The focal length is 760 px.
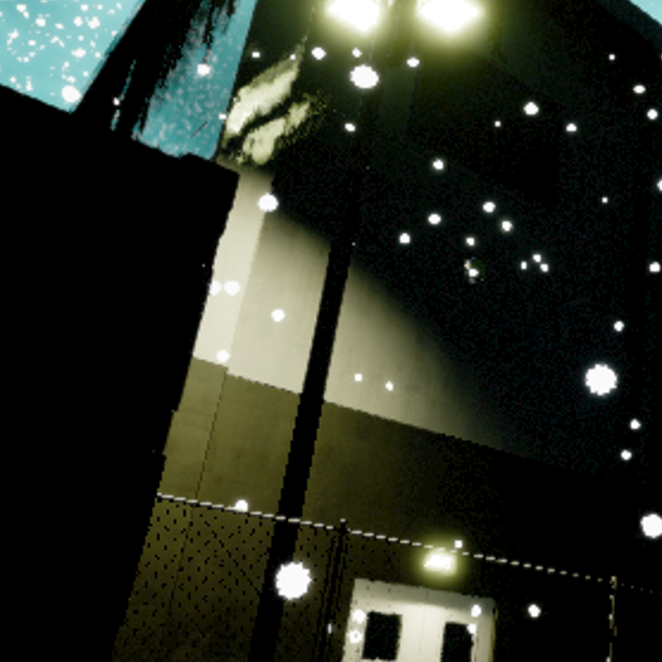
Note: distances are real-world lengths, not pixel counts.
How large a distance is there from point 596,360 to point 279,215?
25.1ft

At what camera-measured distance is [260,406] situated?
11762 mm

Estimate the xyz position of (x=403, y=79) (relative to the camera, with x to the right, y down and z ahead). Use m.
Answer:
(1.39, -4.82, 14.11)

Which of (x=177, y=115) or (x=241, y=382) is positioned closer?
(x=241, y=382)

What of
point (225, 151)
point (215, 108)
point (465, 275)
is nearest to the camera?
point (225, 151)

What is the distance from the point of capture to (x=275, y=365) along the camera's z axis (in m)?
12.0

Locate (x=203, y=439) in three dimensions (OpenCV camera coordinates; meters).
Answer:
(-1.71, 1.43, 10.72)

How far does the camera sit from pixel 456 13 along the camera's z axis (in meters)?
9.76

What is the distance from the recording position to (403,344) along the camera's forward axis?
1327 cm

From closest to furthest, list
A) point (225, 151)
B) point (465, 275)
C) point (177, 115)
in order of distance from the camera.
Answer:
1. point (225, 151)
2. point (465, 275)
3. point (177, 115)

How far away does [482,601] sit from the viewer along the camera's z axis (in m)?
13.5

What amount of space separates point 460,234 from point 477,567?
5.99m

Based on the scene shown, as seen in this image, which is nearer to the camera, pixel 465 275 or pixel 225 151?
pixel 225 151

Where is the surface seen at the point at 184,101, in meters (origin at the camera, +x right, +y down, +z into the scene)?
(-3.23, -5.15, 16.83)

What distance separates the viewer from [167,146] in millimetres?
16816

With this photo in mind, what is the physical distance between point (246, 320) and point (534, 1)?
10.4m

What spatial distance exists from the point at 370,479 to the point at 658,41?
40.9ft

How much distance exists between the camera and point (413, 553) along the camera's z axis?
12.8m

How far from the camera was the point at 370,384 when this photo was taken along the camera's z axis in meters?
12.8

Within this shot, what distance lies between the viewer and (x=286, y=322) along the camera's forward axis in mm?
12170

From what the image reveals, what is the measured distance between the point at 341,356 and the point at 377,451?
167 cm

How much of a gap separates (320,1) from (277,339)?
20.4ft
